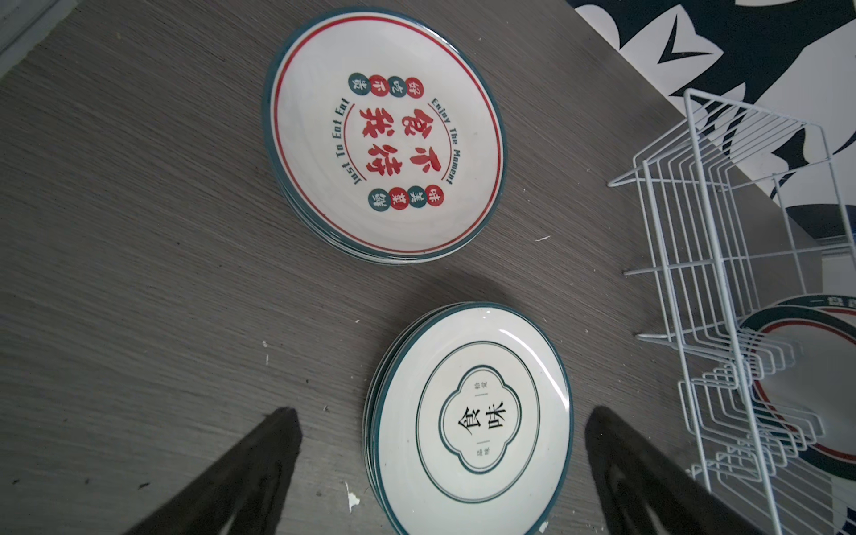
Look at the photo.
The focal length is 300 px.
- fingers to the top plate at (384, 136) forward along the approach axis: 0.203m.
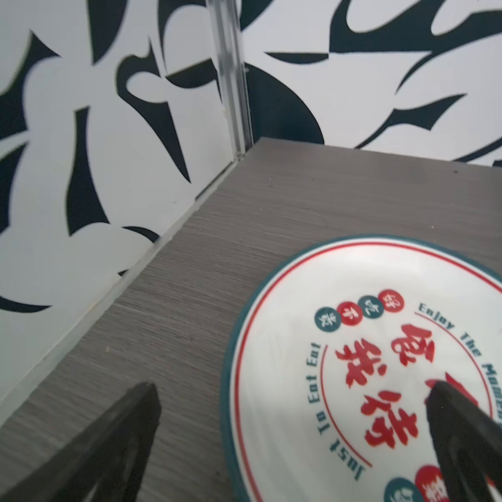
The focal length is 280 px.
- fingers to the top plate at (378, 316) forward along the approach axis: 0.086m.
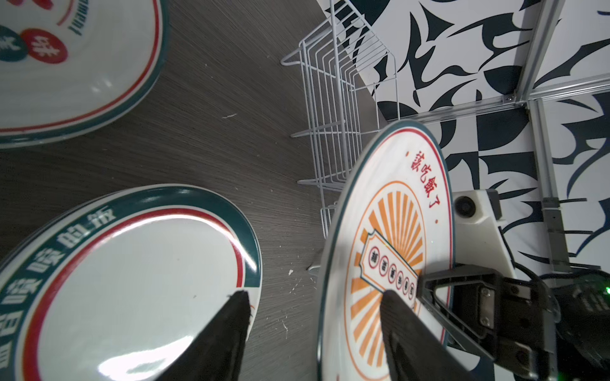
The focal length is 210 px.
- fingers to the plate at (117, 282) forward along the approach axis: 0.040m.
